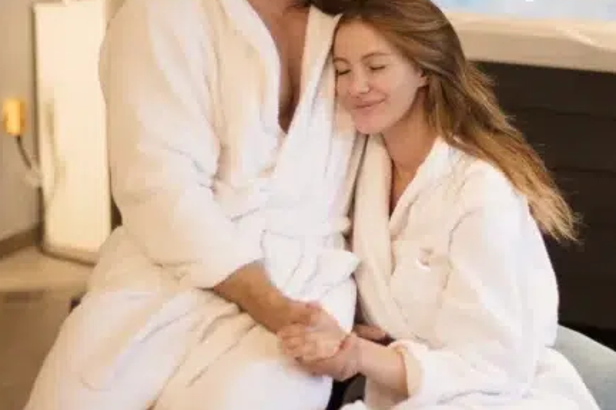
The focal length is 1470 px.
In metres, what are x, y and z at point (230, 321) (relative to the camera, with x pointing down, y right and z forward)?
(0.14, -0.10, 1.83)

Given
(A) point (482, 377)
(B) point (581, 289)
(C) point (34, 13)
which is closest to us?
(A) point (482, 377)

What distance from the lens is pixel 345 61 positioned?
1883mm

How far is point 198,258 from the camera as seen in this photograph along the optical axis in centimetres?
182

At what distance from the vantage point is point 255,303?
1813 mm

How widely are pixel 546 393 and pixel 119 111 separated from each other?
0.64m

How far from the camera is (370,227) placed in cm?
192

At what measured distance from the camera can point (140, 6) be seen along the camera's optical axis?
1.89 metres

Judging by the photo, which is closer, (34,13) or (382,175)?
(382,175)

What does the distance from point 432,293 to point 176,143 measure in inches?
14.7

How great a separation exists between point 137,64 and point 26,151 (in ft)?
7.55

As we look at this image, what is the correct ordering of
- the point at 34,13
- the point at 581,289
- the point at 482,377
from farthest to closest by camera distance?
the point at 34,13 > the point at 581,289 > the point at 482,377

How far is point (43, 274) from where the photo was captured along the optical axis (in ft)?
12.9

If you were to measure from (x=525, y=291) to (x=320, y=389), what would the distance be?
0.28 metres

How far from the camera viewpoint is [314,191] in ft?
6.30

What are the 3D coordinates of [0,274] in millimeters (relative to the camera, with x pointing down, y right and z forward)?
(183, -814, 3948)

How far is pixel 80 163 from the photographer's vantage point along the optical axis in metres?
4.01

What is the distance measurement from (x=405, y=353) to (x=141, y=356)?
1.05 ft

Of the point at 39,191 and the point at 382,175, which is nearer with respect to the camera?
the point at 382,175

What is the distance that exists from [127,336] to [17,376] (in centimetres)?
154

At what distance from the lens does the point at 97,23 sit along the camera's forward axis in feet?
12.9

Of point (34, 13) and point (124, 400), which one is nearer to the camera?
point (124, 400)

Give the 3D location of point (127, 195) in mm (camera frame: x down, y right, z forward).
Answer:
(-12, -228, 1873)
